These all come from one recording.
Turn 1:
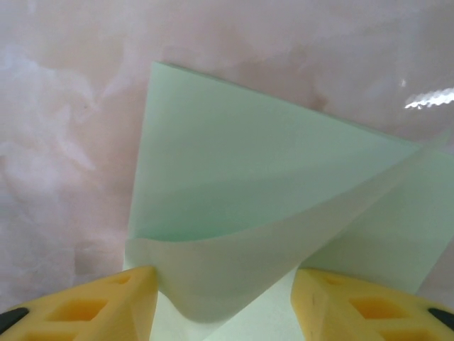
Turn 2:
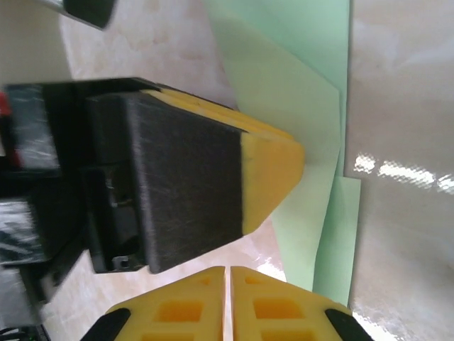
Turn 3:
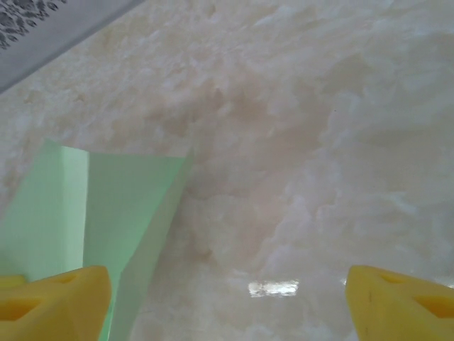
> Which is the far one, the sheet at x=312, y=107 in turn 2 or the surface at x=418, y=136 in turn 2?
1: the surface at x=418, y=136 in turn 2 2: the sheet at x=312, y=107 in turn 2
2
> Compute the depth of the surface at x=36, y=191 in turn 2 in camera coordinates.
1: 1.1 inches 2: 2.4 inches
2
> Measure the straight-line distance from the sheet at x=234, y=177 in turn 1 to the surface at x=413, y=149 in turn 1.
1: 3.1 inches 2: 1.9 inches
2
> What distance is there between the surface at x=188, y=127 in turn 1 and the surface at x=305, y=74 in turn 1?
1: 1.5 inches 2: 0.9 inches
1
